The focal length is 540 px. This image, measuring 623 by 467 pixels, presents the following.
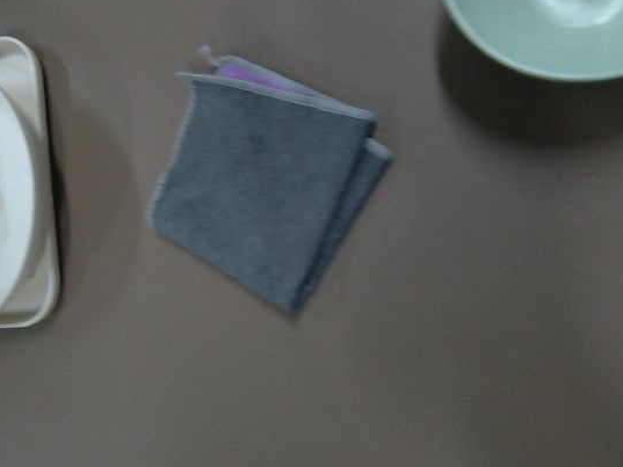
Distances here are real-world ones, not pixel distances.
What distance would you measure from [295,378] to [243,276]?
72 millimetres

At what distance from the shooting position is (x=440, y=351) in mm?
305

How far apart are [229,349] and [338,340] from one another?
0.075 m

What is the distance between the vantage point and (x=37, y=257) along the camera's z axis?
381 mm

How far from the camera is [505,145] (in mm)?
293

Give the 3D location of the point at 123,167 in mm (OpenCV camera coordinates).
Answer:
(-132, -46, 373)

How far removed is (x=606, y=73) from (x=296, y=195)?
0.166 m

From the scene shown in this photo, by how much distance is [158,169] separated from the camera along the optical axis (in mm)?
364

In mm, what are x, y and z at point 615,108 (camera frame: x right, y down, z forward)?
(153, -63, 276)

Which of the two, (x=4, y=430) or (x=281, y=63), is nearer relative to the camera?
(x=281, y=63)

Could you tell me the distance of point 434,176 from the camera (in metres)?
0.305

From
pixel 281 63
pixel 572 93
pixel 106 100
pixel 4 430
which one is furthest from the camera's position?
pixel 4 430

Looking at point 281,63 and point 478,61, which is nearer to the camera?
point 478,61

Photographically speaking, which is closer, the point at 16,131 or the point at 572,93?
the point at 572,93

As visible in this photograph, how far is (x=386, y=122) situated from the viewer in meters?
0.313

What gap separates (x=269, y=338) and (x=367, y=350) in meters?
0.063

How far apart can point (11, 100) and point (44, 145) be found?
3.7 cm

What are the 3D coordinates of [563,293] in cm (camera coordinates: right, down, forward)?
(13.2, 3.2, 28.4)

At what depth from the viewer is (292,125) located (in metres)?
0.320

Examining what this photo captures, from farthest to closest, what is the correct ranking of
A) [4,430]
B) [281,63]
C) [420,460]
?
[4,430]
[281,63]
[420,460]

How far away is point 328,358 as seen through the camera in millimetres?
326

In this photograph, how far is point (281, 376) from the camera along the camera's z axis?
336 mm

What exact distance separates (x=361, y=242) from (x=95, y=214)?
0.641 feet
